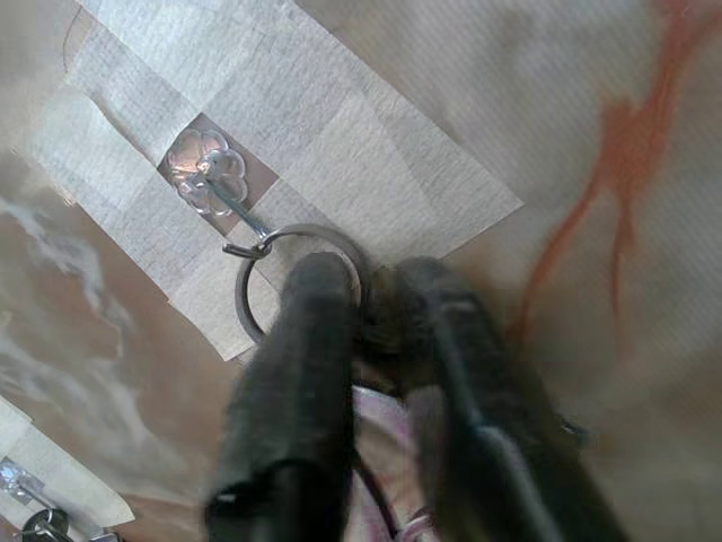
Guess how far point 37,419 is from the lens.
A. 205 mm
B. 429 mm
A
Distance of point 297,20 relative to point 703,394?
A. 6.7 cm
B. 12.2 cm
B
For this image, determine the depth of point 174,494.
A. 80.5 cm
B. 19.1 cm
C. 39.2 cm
B
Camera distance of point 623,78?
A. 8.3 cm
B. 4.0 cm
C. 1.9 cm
A
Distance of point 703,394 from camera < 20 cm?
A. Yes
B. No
A
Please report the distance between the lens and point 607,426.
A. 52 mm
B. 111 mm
B
